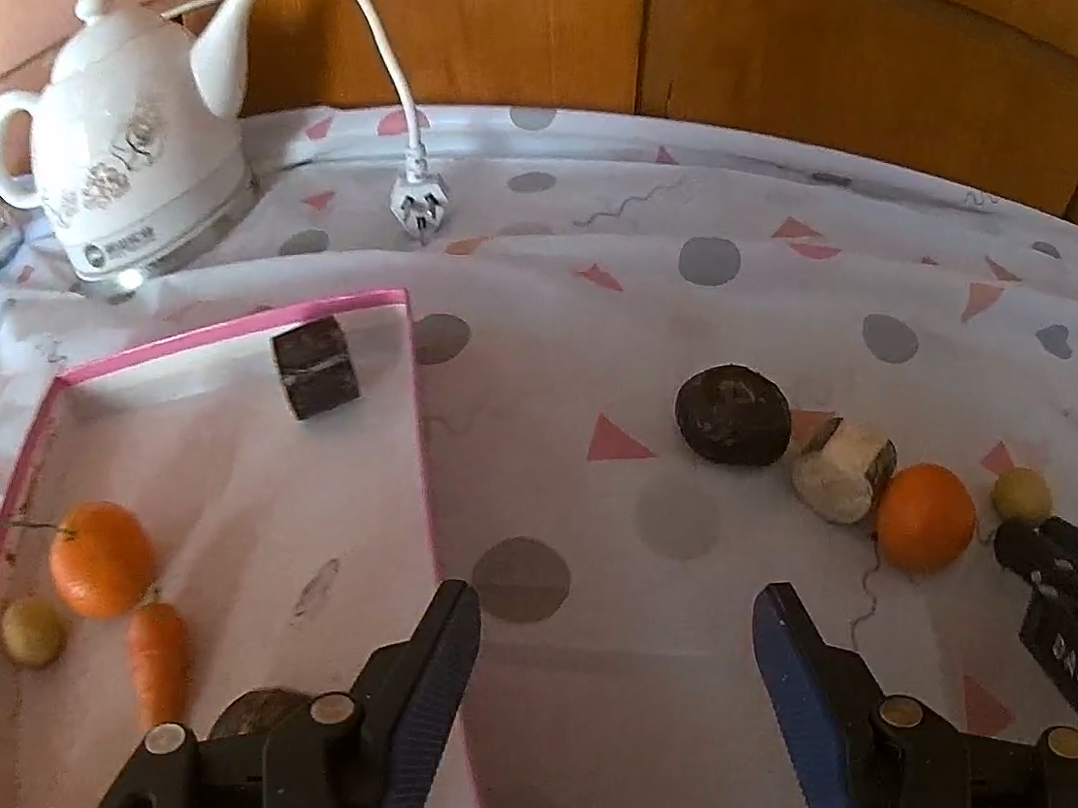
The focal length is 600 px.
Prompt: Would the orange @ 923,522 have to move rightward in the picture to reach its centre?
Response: no

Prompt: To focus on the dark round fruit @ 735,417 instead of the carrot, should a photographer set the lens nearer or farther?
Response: farther

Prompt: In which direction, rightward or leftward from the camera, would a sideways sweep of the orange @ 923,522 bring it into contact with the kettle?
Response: leftward

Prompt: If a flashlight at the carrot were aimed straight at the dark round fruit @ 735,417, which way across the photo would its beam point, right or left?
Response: right

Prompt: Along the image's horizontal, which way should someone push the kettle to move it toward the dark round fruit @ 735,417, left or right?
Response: right

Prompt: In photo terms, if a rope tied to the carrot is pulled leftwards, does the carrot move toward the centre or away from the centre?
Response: away from the centre

